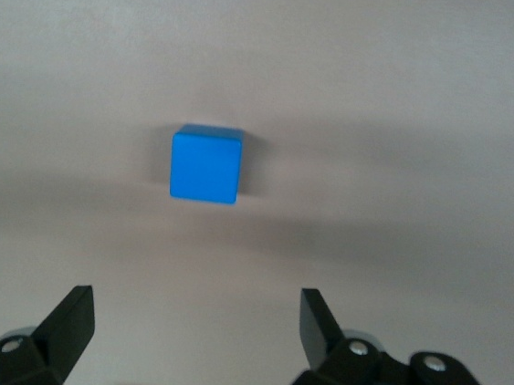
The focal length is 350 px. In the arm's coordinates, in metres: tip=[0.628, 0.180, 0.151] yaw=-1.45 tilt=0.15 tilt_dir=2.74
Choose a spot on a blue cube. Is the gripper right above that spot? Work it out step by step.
Blue cube: at (205, 164)
Spot straight below the gripper: (223, 193)
Error right in the picture ≈ -0.009 m
Error up in the picture ≈ 0.038 m
Picture right, in the arm's axes = (cos(yaw), sin(yaw)) = (cos(-1.45), sin(-1.45)) = (0.121, -0.993)
Picture up, in the arm's axes = (-sin(yaw), cos(yaw)) = (0.993, 0.121)
Move = error right × picture right + error up × picture up = -0.009 × (0.121, -0.993) + 0.038 × (0.993, 0.121) = (0.037, 0.014) m
Goal = tip + move = (0.628, 0.180) + (0.037, 0.014) = (0.665, 0.194) m
Length of the move = √(0.037² + 0.014²) = 0.040 m
Lined up (within 0.02 m)? 0.040 ≥ 0.02, so no
